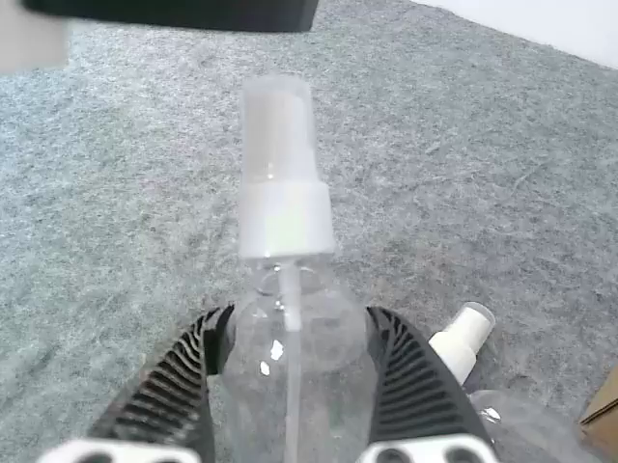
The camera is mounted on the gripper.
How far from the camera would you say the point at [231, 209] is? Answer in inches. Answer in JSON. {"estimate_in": 10.0}
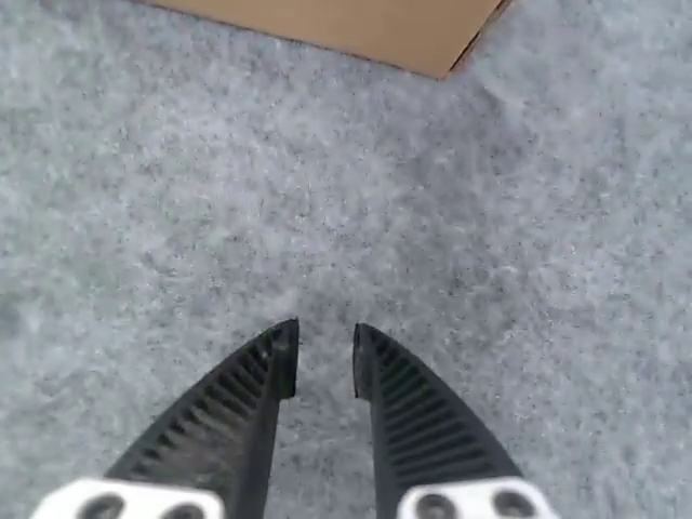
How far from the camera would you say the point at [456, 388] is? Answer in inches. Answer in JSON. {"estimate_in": 6.0}
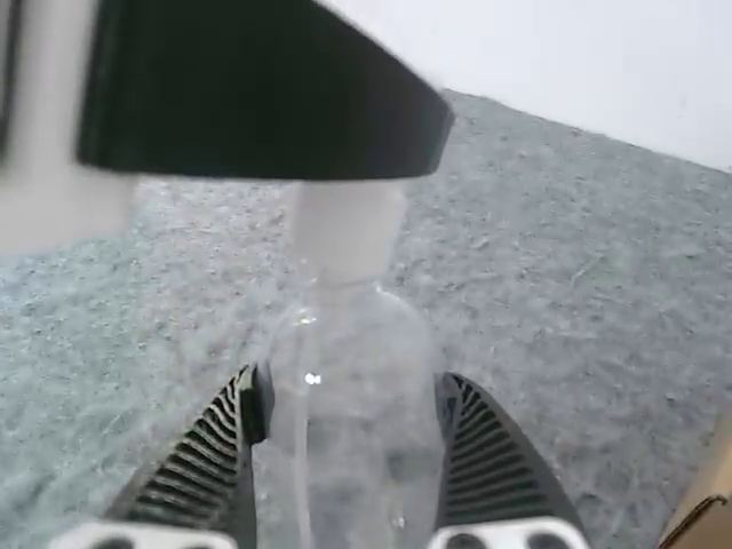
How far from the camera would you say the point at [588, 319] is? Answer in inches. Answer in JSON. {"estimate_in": 10.4}
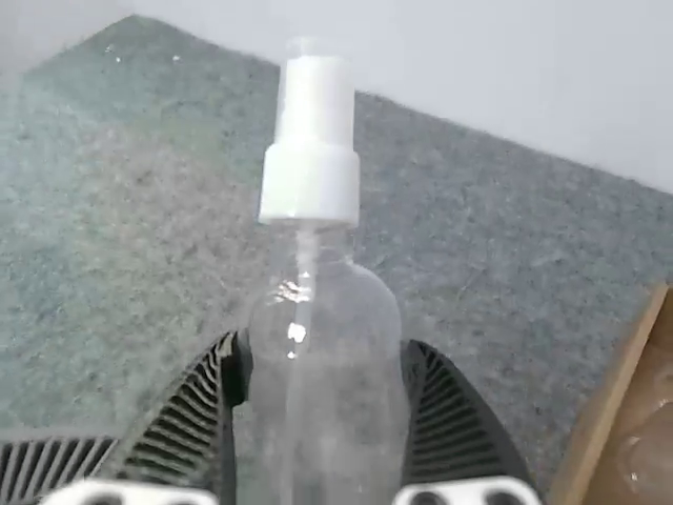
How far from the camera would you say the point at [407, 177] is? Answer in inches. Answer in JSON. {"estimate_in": 14.1}
